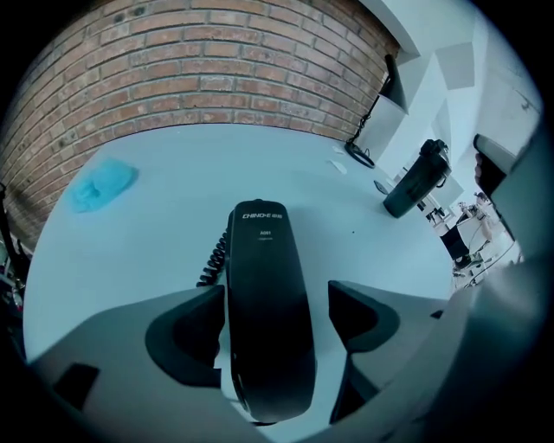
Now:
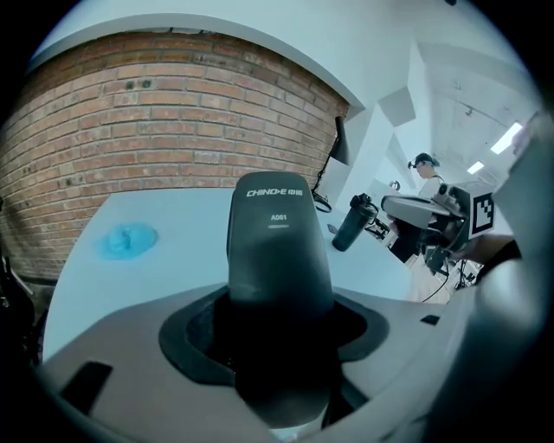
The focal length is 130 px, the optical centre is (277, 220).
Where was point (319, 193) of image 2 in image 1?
[359, 145]
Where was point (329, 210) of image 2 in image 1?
[372, 166]
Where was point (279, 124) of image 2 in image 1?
[314, 48]
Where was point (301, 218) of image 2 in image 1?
moved
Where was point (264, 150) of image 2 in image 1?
[294, 77]
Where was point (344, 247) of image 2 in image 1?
[400, 211]
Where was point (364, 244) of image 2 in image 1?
[413, 215]
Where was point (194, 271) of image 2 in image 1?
[173, 223]
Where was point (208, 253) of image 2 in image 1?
[201, 196]
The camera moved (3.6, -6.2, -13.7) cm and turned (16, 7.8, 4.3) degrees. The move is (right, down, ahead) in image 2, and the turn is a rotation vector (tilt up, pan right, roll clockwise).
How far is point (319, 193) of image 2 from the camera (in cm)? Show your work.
Match in image 1: (359, 145)
Lens distortion: too large to triangulate
Depth ≈ 96.4 cm
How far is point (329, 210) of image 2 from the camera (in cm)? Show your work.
Match in image 1: (372, 166)
Lens distortion: too large to triangulate
Depth ≈ 71.9 cm
